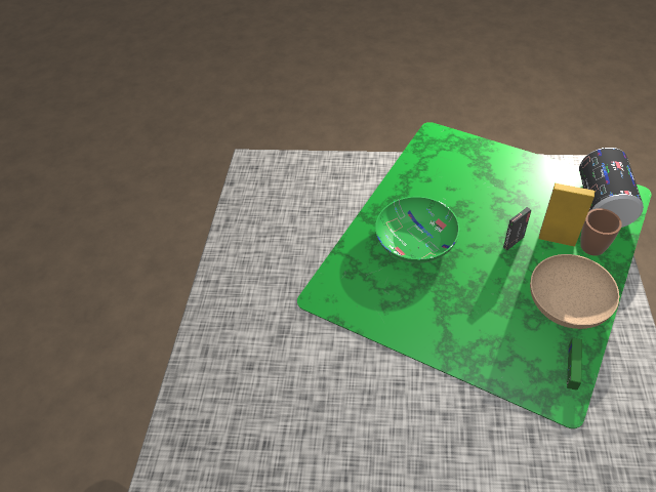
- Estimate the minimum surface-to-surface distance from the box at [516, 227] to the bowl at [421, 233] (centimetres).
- around 7 centimeters
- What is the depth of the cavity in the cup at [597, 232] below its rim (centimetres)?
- around 5 centimeters
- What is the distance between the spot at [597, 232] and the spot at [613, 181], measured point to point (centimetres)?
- around 9 centimeters
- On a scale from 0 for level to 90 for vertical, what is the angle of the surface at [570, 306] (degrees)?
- around 0°
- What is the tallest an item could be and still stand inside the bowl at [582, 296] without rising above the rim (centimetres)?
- around 4 centimeters
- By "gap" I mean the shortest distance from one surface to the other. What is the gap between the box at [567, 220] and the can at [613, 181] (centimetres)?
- around 3 centimeters
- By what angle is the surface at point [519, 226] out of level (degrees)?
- around 89°
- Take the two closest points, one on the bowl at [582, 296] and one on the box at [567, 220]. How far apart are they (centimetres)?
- around 5 centimeters
